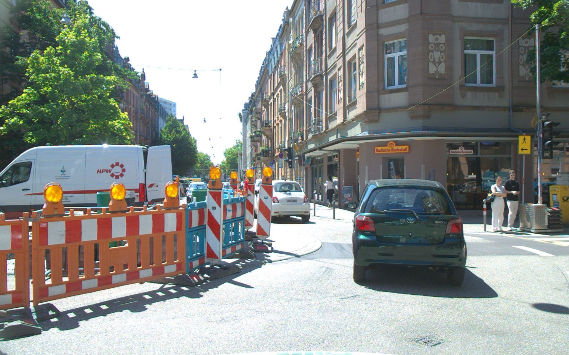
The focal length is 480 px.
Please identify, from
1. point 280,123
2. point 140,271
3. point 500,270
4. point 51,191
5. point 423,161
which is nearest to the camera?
point 140,271

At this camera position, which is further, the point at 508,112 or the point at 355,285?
the point at 508,112

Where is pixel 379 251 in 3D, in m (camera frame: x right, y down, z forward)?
(1.28, 1.03, 6.77)

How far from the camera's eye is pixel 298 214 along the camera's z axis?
16.9 metres

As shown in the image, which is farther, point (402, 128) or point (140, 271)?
point (402, 128)

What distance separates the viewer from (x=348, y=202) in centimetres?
2433

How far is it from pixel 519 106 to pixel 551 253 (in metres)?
11.6

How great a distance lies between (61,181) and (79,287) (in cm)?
1111

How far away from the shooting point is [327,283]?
6.93 m

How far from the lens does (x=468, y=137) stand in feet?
61.0

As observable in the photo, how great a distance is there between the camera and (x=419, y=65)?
1968cm

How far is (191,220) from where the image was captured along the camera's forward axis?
23.2 feet

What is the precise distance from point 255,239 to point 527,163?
13812 millimetres

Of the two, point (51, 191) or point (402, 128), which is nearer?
point (51, 191)

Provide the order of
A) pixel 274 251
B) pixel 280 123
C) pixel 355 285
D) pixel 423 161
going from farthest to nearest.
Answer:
pixel 280 123
pixel 423 161
pixel 274 251
pixel 355 285

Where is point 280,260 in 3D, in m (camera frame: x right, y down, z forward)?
(-0.16, 1.50, 8.78)

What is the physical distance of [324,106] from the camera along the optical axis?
32.2 m

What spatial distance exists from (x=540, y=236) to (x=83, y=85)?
66.0 ft

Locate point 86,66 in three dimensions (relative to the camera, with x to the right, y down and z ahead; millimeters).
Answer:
(-10333, -5260, 24383)

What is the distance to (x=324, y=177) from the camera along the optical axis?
31.5m

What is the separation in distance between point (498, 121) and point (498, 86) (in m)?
1.46

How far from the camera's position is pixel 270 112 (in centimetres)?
7301

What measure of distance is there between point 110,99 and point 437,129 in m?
20.6
